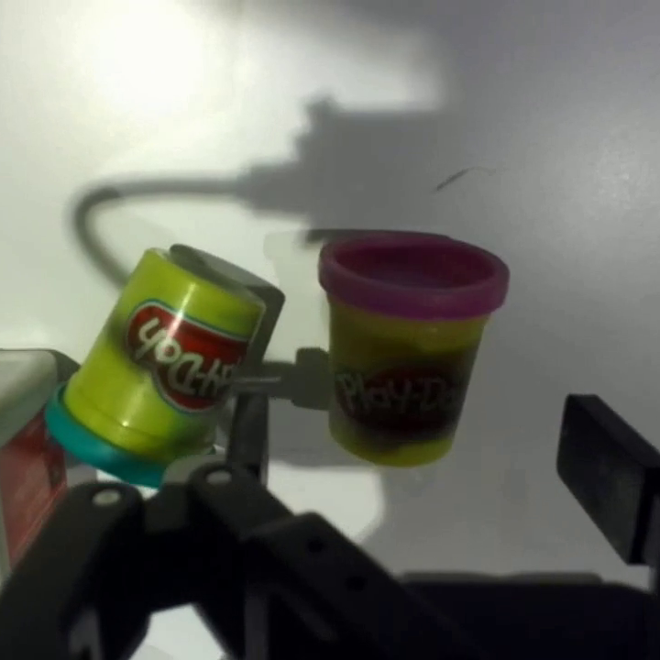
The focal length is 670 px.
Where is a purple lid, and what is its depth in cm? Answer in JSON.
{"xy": [378, 278], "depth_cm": 18.1}
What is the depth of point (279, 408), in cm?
22.6
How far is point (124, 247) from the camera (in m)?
0.21
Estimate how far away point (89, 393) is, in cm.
18.2
